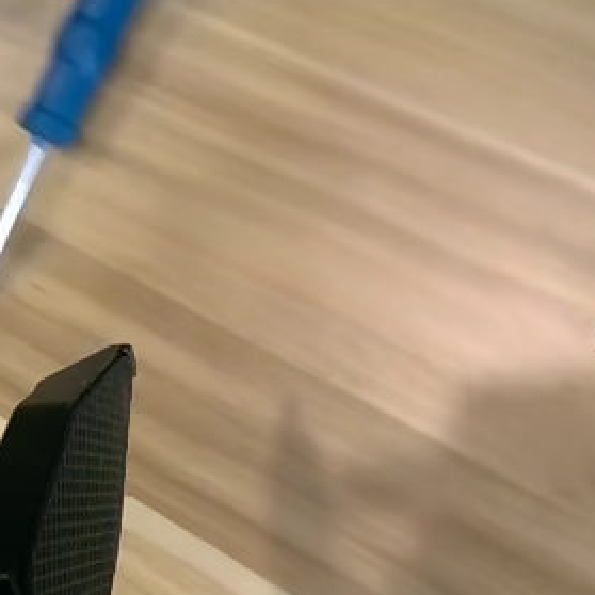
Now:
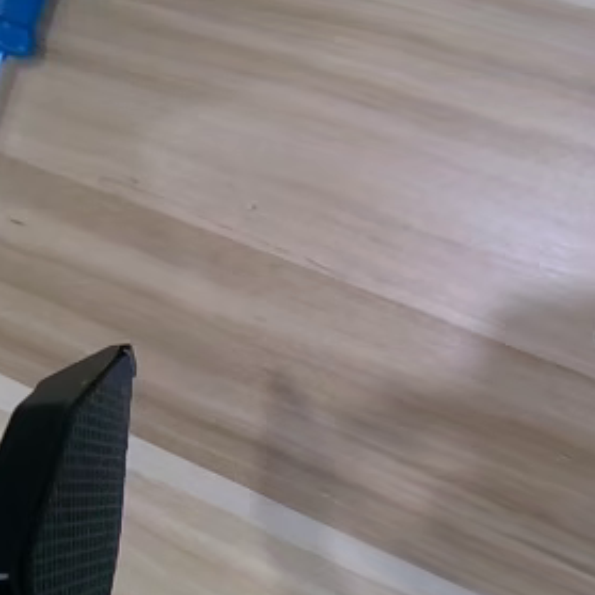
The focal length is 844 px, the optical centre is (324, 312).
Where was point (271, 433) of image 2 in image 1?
[244, 502]
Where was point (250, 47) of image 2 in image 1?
[264, 166]
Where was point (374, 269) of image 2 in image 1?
[348, 370]
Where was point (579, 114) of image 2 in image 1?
[534, 260]
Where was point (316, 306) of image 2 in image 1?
[295, 395]
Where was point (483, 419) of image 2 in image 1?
[427, 510]
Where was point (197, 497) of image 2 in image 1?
[172, 551]
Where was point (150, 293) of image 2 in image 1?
[152, 366]
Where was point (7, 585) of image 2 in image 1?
on the gripper
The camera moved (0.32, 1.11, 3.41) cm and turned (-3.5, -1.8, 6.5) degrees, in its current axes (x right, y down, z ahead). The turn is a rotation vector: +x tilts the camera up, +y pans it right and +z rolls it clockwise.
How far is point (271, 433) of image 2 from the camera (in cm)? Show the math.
Same point in image 1: (244, 502)
Lens distortion: small
Without the rotation = (244, 502) rotated by (3.5, 1.8, -6.5) degrees = (290, 454)
Parallax in y = 454 − 433 = 21 px
Pixels from centre = 454 − 312 = 142 px
Depth = (focal length × move down − pixels from centre × move ahead) / parallax = (844 × 1.11 − 142 × 3.41) / 21 = (936.84 − 484.22) / 21 = 452.62 / 21 = 21.6 cm
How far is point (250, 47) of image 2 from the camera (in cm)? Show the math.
Same point in image 1: (264, 166)
Lens distortion: small
Without the rotation = (264, 166) rotated by (3.5, 1.8, -6.5) degrees = (271, 119)
Parallax in y = 119 − 47 = 72 px
Pixels from centre = 119 − 312 = -193 px
Depth = (focal length × move down − pixels from centre × move ahead) / parallax = (844 × 1.11 − (-193) × 3.41) / 72 = (936.84 − (-658.13)) / 72 = 1594.97 / 72 = 22.2 cm
